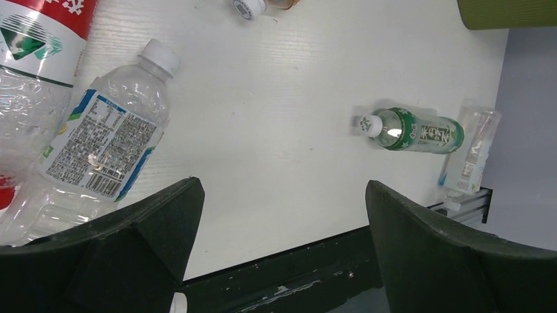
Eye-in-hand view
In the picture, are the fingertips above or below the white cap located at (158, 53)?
below
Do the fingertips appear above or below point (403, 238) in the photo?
above
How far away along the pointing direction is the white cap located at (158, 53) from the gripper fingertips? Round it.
14 centimetres
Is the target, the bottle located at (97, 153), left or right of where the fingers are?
left
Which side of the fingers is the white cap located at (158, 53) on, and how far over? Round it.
left 11 centimetres
